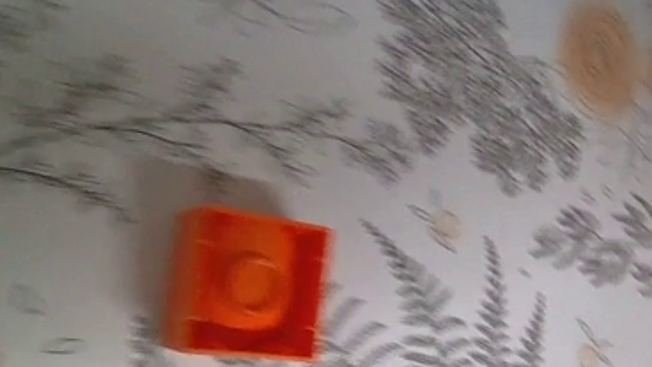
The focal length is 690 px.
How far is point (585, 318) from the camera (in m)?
0.235
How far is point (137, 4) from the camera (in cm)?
15.8
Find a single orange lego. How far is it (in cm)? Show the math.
Position in the image: (248, 282)
Edge pixels: (167, 275), (322, 291)
Apparent size = sqrt((322 - 167)^2 + (291 - 275)^2) = 156 px
True size ≈ 3.6 cm
Distance = focal length * true size / apparent size = 690 * 3.6 / 156 = 15.9 cm
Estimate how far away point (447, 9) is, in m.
0.208
